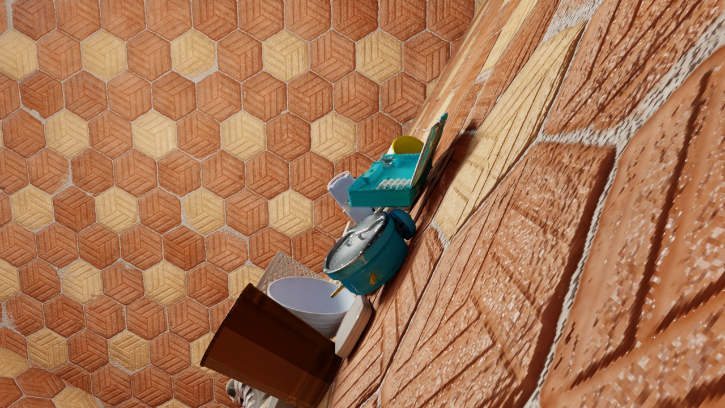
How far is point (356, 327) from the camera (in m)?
0.724
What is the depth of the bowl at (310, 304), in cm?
87.1
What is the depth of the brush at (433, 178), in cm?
80.0
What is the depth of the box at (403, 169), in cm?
80.3
